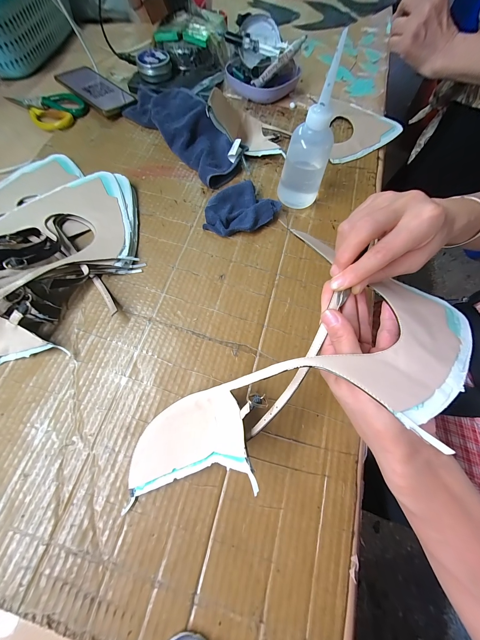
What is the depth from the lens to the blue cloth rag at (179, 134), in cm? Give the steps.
Edges: (139, 88), (238, 172)
Physical size parallel to the image plane ≈ 23.1 cm
Apparent size = √((238 − 139)² + (172 − 88)²) = 130 px
Focal length ≈ 210 px
Distance = focal length × physical size ÷ apparent size = 210 × 23.1 ÷ 130 = 37.3 cm
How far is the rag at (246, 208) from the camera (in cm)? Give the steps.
Edges: (204, 229), (277, 201)
Physical size parallel to the image plane ≈ 12.4 cm
Apparent size = √((277 − 204)² + (229 − 201)²) = 78 px
Distance = focal length × physical size ÷ apparent size = 210 × 12.4 ÷ 78 = 33.4 cm
